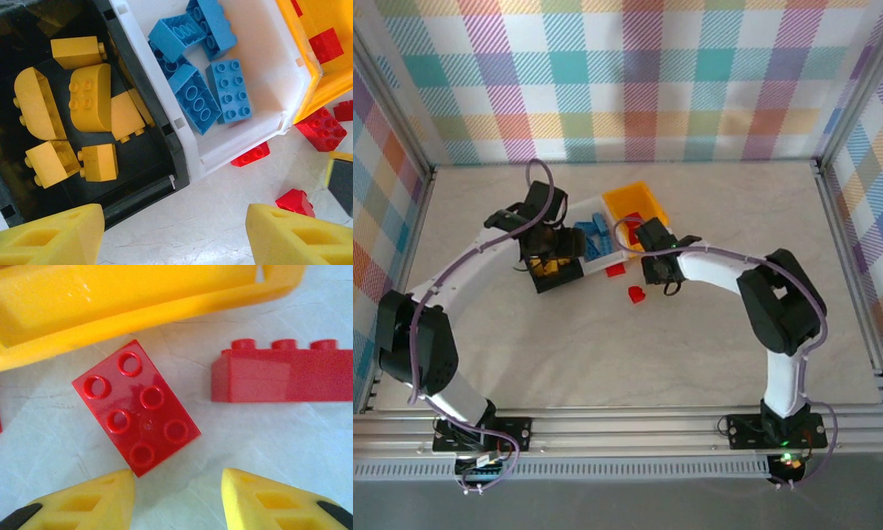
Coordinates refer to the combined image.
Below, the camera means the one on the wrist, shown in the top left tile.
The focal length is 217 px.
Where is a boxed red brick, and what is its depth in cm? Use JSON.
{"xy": [325, 44], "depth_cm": 23.2}
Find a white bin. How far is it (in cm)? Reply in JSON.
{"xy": [264, 72], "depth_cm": 21.0}
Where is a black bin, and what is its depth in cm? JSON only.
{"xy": [140, 193], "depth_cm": 18.4}
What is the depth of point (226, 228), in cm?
24.0
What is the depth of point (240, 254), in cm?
24.1
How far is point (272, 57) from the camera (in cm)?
19.4
